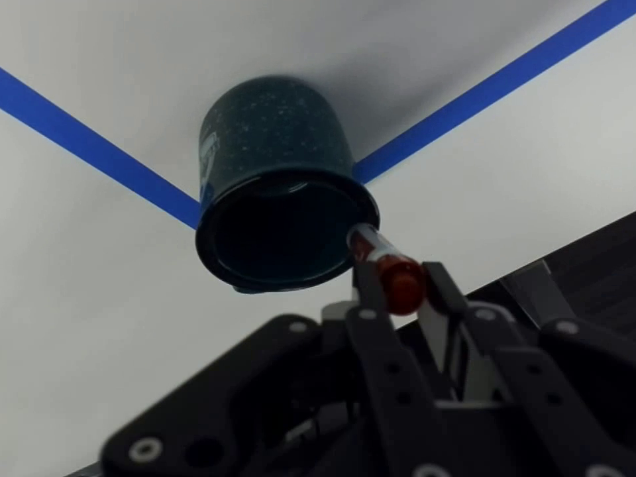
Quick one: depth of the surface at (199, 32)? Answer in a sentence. The z-distance from the camera to the surface at (199, 32) is 27.3 centimeters.
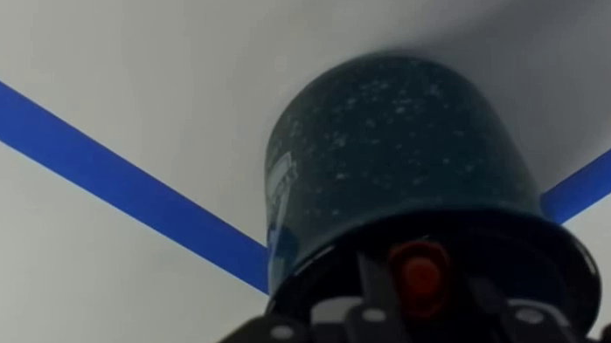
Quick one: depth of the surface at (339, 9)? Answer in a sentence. The z-distance from the camera to the surface at (339, 9) is 23.2 centimeters.
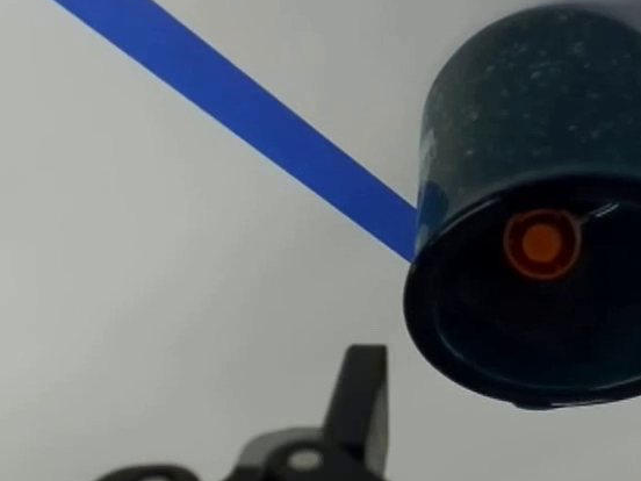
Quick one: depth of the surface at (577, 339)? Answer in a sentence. The z-distance from the camera to the surface at (577, 339) is 28.4 centimeters.
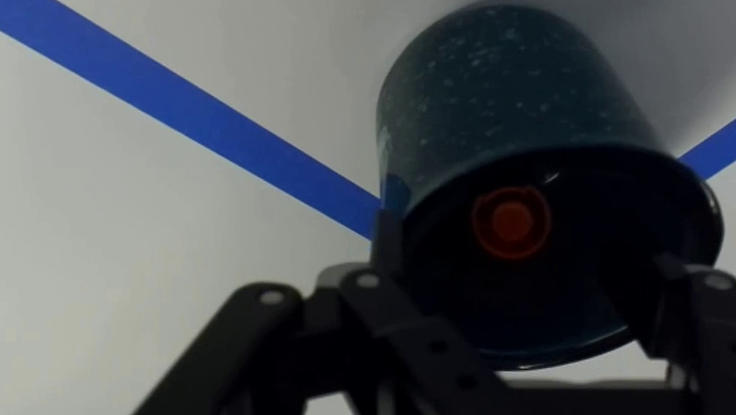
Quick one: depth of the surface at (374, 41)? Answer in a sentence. The z-distance from the camera to the surface at (374, 41) is 23.3 centimeters.
